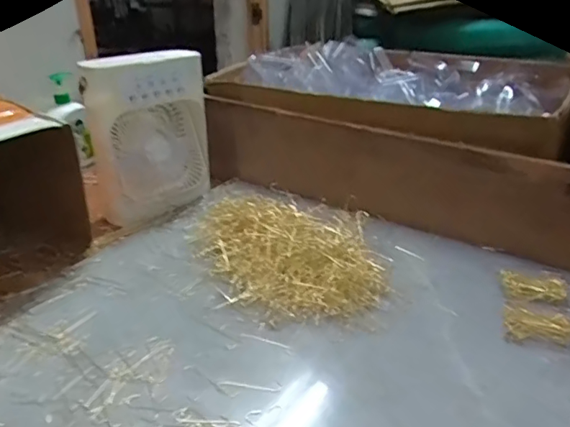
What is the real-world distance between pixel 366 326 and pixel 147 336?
0.24 m

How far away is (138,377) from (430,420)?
0.922 feet

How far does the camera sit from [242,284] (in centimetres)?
63.4

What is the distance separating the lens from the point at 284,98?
3.078 ft

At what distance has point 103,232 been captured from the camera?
810 mm

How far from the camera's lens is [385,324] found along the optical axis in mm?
578

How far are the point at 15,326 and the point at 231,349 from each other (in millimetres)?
252

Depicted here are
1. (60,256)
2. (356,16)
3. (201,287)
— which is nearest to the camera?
(201,287)

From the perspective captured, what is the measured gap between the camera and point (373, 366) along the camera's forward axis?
521mm

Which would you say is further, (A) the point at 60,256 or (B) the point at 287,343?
(A) the point at 60,256

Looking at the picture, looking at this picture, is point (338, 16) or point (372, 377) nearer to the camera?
point (372, 377)

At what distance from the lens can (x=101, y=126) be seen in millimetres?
780

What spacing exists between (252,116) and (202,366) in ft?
1.72

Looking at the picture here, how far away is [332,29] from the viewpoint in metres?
1.73

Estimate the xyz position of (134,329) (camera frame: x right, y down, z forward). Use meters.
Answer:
(-0.170, 0.131, 0.571)

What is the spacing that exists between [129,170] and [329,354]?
1.496ft

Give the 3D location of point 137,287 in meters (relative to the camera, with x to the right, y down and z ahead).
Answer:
(-0.193, 0.096, 0.657)

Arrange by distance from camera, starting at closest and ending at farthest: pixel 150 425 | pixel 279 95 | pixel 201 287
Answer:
pixel 150 425 → pixel 201 287 → pixel 279 95

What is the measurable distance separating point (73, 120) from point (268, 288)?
63.8 centimetres

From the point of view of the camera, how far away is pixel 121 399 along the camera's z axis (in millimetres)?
479

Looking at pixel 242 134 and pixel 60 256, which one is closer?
pixel 60 256

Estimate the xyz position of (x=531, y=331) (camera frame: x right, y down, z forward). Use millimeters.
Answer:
(279, 133, 572)

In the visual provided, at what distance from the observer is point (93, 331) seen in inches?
22.39
